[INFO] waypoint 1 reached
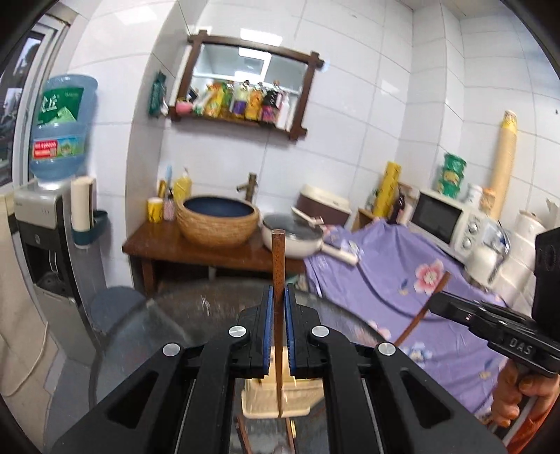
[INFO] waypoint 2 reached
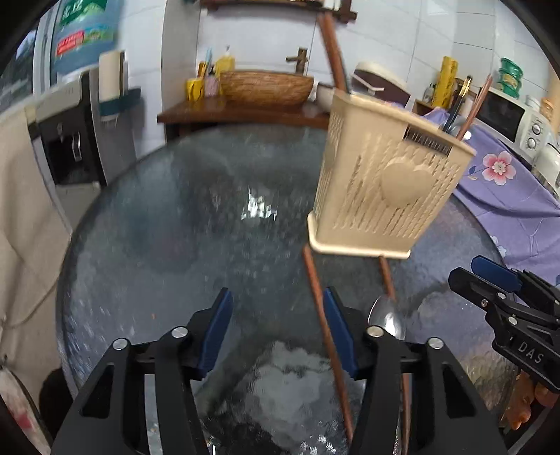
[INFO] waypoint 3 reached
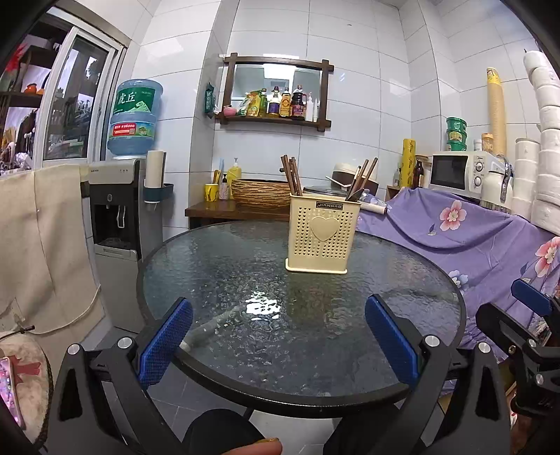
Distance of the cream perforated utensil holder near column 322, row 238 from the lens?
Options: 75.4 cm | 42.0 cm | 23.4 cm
42.0 cm

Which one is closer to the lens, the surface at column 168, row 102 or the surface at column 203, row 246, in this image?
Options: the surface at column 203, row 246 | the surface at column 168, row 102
the surface at column 203, row 246

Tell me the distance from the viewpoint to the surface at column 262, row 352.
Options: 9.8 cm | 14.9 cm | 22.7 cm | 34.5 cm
22.7 cm

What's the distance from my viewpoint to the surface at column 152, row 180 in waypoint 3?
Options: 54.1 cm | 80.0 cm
80.0 cm

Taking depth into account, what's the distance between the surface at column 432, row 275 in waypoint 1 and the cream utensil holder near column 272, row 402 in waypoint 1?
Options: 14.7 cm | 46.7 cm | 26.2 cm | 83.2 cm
83.2 cm

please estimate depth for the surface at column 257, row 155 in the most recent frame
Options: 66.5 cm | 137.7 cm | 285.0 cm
137.7 cm

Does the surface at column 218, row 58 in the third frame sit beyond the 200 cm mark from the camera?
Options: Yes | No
No

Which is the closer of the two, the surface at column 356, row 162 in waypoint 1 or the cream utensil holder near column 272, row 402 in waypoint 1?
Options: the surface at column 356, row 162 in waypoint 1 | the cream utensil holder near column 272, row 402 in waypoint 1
the cream utensil holder near column 272, row 402 in waypoint 1

